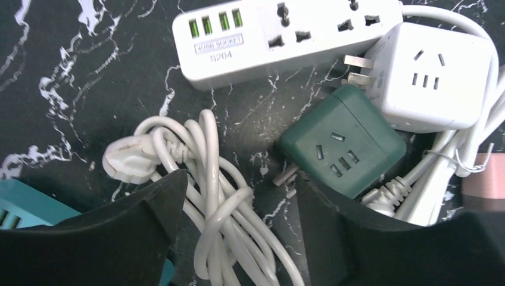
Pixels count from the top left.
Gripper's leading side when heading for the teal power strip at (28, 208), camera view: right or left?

left

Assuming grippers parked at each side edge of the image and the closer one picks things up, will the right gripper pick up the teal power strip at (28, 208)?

no

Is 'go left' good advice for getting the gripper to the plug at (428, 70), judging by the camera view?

no

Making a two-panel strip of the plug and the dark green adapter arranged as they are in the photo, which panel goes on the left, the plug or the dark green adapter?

the dark green adapter

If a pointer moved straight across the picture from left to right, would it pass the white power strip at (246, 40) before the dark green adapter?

yes

